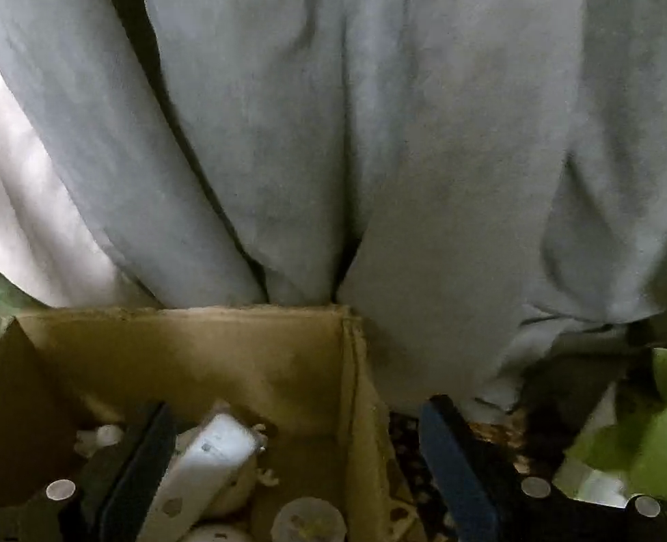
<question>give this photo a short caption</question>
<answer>open box by a grey curtain</answer>
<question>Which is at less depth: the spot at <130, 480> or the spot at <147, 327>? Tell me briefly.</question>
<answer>The spot at <130, 480> is closest.</answer>
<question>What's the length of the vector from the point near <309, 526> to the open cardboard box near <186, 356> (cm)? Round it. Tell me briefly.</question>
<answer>Roughly 14 cm.</answer>
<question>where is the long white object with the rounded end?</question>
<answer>inside the cardboard box</answer>
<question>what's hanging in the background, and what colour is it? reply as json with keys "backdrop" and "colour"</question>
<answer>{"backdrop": "curtain or draped fabric", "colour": "grey"}</answer>
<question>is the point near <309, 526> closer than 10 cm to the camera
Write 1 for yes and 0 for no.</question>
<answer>0</answer>
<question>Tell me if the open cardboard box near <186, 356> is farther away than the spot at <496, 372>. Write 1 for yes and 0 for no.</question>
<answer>0</answer>
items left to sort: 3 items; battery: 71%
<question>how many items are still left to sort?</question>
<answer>there are 3 items left to sort.</answer>
